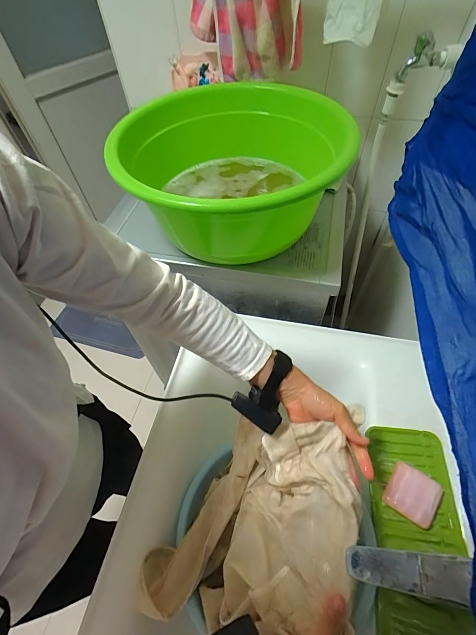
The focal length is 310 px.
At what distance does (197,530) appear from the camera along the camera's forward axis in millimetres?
467

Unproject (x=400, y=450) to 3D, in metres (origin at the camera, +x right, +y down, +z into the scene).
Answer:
(0.261, 0.213, 0.493)

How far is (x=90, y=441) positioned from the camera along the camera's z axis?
0.504 m

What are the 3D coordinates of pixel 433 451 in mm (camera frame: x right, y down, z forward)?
(308, 212, 485)

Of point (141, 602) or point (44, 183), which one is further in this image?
point (141, 602)

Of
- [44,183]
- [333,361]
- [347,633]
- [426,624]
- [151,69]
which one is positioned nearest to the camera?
[44,183]

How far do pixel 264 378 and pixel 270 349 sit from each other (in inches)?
1.57

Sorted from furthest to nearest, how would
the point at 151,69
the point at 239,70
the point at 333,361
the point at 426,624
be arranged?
the point at 151,69, the point at 239,70, the point at 333,361, the point at 426,624

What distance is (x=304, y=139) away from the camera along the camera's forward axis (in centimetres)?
69.0

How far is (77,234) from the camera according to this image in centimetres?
26.4

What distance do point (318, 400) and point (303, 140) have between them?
0.582m

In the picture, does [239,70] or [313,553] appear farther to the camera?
[239,70]

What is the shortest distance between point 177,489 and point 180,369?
0.677 ft

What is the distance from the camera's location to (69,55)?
109.5 centimetres

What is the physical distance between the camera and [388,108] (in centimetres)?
72.3

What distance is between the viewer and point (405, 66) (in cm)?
61.6

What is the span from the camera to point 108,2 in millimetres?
783

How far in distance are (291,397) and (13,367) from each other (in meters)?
0.321

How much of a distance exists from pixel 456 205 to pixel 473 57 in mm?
95

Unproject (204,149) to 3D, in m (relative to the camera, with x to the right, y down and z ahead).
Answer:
(-0.094, -0.473, 0.867)

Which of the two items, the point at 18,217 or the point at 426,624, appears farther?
the point at 426,624

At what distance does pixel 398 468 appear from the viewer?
1.509ft

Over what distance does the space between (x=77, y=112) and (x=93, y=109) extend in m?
0.087
